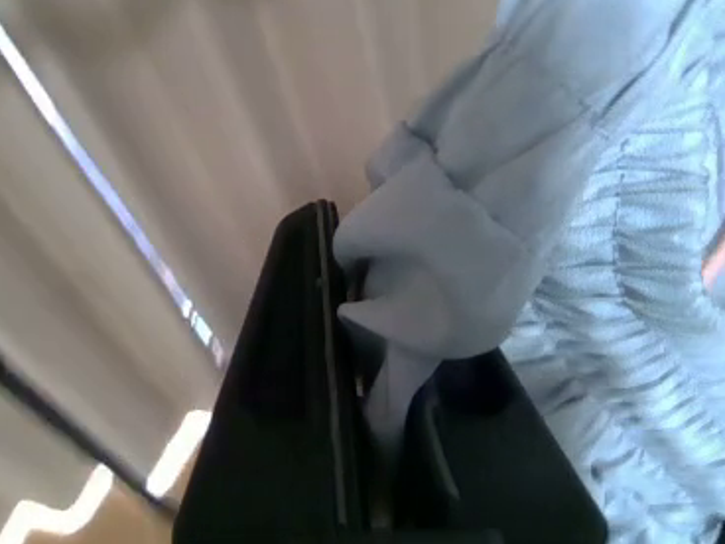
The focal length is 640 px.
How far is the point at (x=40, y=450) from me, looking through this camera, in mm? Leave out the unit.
1086

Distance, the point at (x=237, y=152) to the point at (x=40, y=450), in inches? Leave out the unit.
26.2

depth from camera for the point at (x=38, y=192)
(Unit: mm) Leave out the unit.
757

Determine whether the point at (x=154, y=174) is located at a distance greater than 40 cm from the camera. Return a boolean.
true

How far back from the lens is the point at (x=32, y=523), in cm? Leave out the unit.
123.7

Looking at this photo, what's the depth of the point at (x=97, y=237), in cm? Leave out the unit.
82.8

